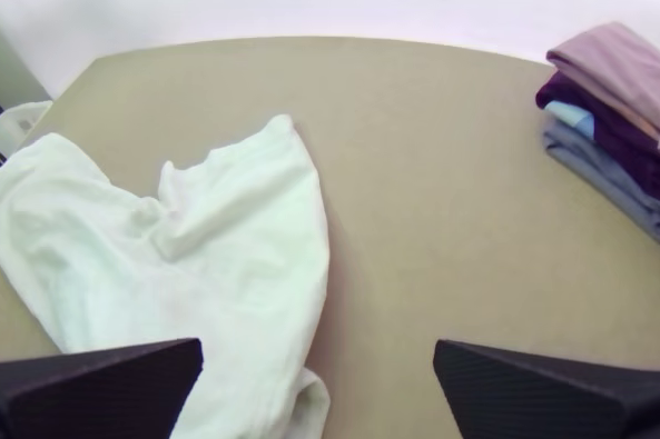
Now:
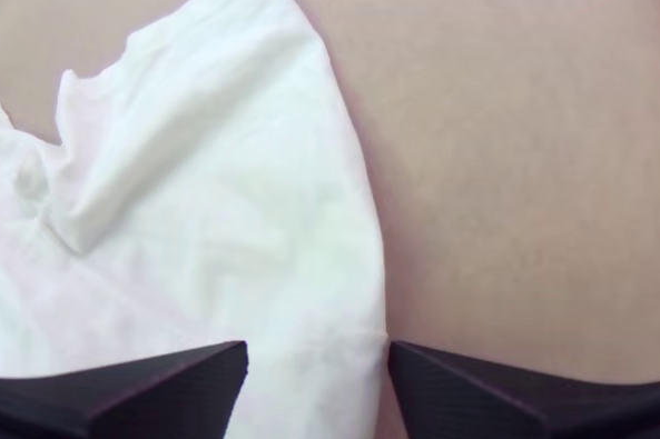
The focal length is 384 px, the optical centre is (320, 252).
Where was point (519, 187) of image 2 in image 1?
[404, 243]
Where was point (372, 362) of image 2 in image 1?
[319, 308]
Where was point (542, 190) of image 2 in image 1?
[417, 244]
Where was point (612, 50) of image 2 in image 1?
[479, 172]
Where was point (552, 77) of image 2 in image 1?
[434, 190]
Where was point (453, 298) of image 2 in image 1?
[365, 292]
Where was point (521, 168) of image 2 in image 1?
[407, 234]
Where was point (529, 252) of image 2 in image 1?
[407, 273]
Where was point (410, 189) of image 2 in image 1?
[349, 243]
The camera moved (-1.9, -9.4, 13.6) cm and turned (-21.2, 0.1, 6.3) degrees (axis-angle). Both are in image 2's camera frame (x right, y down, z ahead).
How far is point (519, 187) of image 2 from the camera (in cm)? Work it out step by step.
Match in image 1: (404, 243)
Lens distortion: too large to triangulate
Estimated depth ~ 13.3 cm
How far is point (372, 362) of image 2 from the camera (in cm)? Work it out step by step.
Match in image 1: (319, 308)
Lens distortion: small
With the camera's turn undone = (319, 308) rotated by (21.2, -0.1, -6.3) degrees = (317, 164)
Disparity in y = 164 - 362 = -198 px
Pixels from centre = 164 - 252 = -88 px
Depth = (focal length * move down - pixels from centre * move ahead) / disparity = (384 * (-9.4) - (-88) * 13.6) / (-198) = (-3609.6 - (-1196.8)) / (-198) = -2412.8 / (-198) = 12.2 cm
